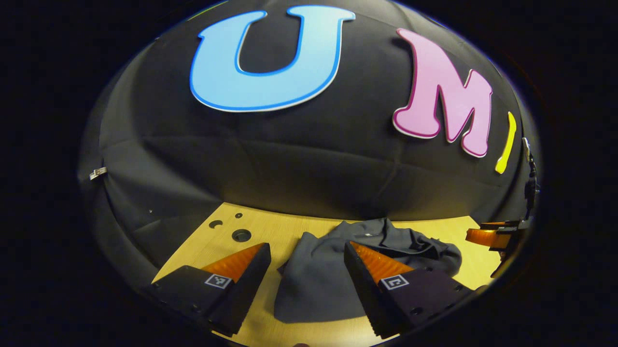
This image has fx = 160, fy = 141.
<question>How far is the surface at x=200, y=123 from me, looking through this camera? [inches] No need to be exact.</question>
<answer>Maybe 11 in.</answer>
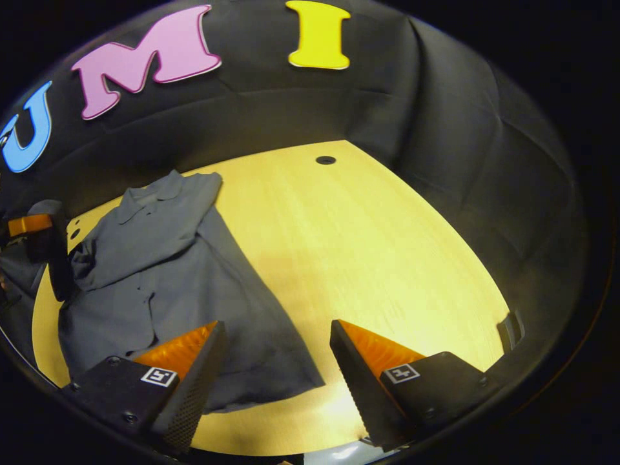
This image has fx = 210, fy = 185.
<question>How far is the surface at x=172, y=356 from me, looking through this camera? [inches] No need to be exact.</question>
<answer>Maybe 3 in.</answer>
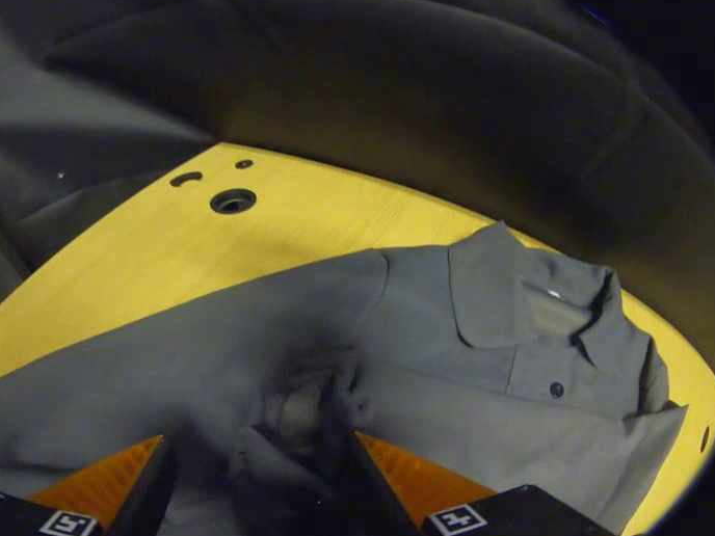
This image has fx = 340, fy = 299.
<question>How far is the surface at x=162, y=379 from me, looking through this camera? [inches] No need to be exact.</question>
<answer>Maybe 7 in.</answer>
